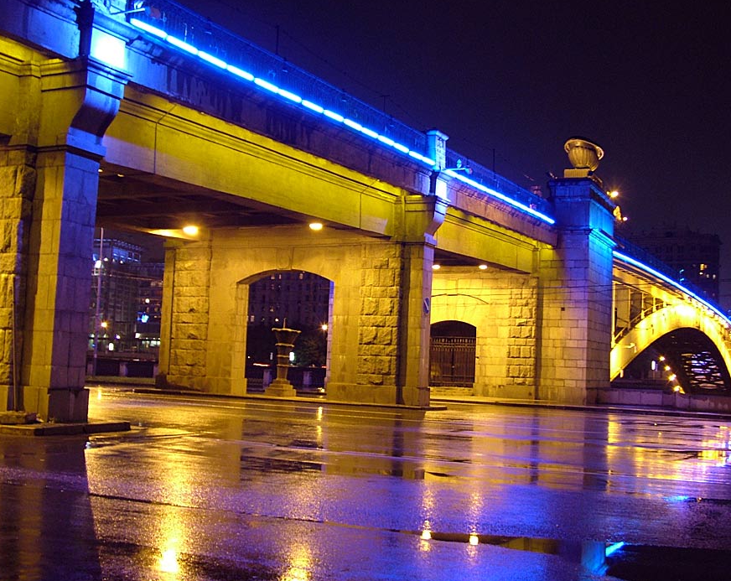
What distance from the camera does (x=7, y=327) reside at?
1516 cm

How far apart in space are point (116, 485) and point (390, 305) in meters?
20.1

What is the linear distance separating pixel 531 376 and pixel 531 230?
6806 mm

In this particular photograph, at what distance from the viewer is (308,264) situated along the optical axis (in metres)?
31.4

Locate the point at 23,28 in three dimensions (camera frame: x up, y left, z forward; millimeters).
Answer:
(3959, 5170, 14315)

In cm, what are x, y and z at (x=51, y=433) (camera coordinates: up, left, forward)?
(-211, 462, 1387)

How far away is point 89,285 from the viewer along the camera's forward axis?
1580cm

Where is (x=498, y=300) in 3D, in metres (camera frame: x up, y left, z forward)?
(-0.44, -5.76, 40.80)

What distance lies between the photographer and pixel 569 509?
8.60 meters

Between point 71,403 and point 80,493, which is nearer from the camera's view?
point 80,493

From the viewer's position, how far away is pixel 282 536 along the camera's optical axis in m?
6.62

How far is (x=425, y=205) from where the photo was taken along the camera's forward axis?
28173mm

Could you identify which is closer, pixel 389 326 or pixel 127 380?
pixel 389 326

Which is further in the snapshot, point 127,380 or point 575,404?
point 127,380

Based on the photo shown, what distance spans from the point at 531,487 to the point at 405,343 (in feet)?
60.3

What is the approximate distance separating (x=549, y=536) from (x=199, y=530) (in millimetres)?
2605

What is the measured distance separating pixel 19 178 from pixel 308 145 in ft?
27.7

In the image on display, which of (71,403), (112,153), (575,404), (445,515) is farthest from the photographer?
(575,404)

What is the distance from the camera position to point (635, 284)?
57947 mm

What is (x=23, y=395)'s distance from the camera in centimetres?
1513

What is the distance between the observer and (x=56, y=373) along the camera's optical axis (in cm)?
1504

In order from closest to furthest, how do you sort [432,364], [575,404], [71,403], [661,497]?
[661,497] < [71,403] < [575,404] < [432,364]

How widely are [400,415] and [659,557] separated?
1834cm
